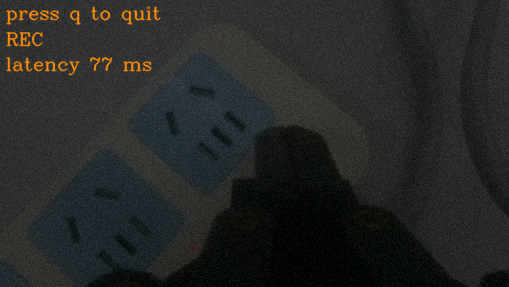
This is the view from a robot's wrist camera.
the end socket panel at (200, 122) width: 34 mm
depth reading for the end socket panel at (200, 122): 120 mm
